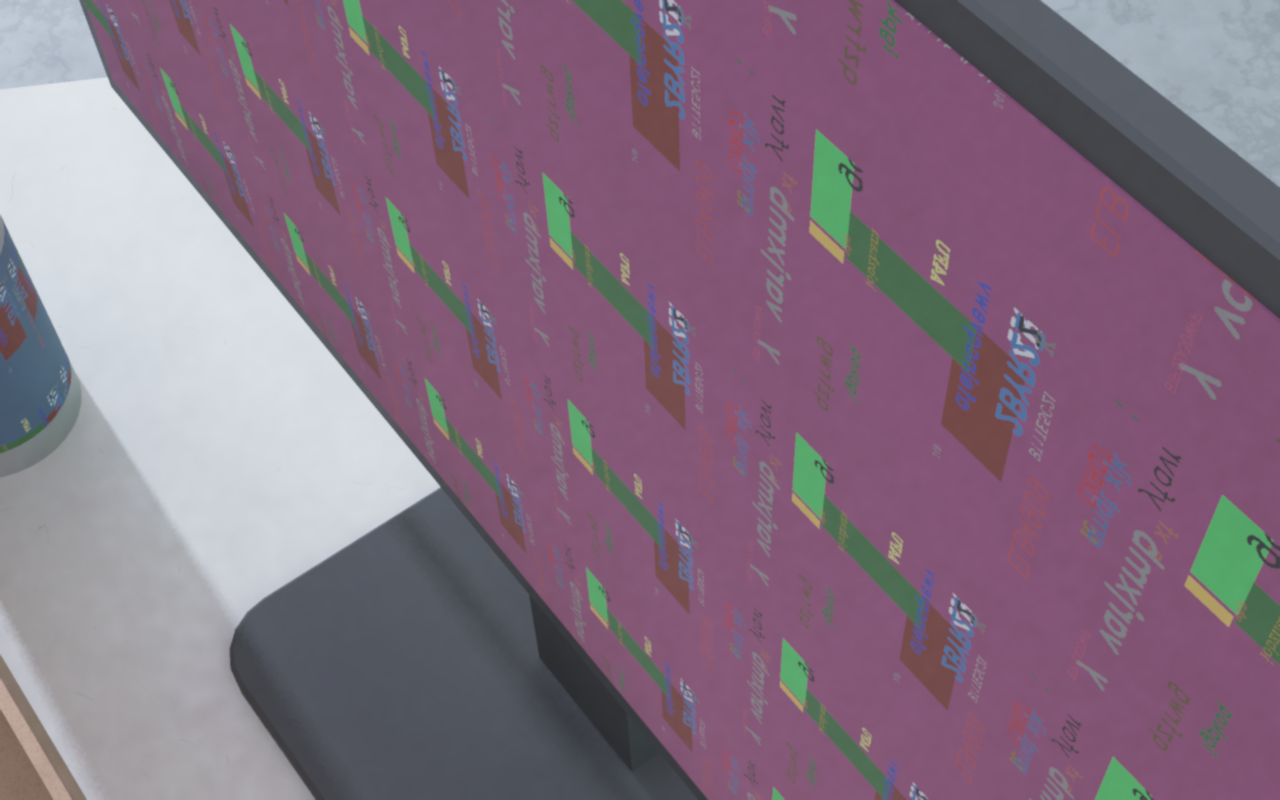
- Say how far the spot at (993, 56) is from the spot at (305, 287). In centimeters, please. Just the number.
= 41.8
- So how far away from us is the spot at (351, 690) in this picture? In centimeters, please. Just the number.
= 66.6
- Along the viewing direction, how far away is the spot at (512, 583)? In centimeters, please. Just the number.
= 68.9
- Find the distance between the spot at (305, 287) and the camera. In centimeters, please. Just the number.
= 62.2
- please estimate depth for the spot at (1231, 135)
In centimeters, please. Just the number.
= 163.0
